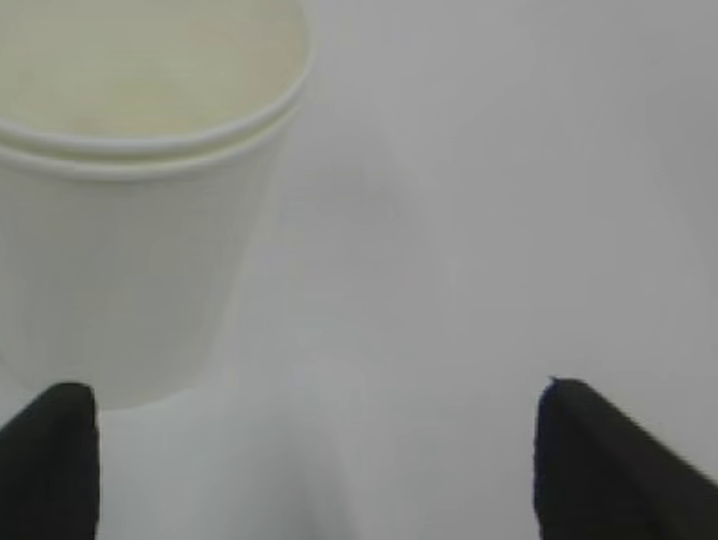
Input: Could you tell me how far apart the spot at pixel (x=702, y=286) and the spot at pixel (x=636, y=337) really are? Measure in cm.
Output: Roughly 3 centimetres
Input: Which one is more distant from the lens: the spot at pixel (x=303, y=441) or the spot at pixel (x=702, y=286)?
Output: The spot at pixel (x=702, y=286)
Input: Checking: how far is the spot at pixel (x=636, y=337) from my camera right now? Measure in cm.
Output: Roughly 25 centimetres
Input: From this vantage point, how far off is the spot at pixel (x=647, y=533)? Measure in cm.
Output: Roughly 9 centimetres
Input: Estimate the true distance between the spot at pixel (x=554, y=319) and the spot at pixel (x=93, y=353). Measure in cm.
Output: Roughly 13 centimetres
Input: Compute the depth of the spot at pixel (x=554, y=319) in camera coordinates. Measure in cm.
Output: Roughly 24 centimetres
